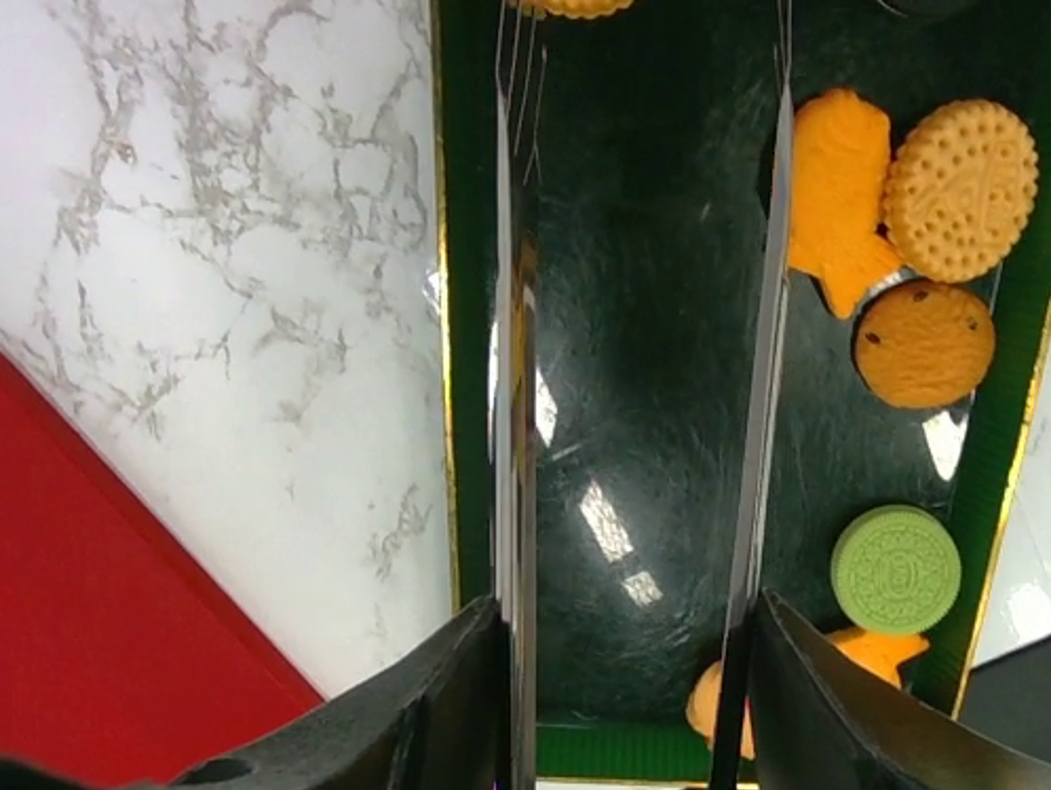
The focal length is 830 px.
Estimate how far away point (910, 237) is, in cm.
23.3
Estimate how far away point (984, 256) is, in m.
0.243
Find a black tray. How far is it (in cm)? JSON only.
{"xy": [621, 317], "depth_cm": 26.5}
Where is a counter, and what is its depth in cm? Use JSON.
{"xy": [262, 254], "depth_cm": 26.0}
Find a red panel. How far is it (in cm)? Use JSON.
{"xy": [74, 571], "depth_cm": 29.7}
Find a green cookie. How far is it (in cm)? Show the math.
Position in the image: (893, 571)
Opposite edges: (830, 570), (961, 570)
Apparent size = 961 - 830 = 131 px
Real size: about 4.5 cm
Depth = focal length * real size / apparent size = 830 * 4.5 / 131 = 28.5 cm
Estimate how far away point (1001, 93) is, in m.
0.239
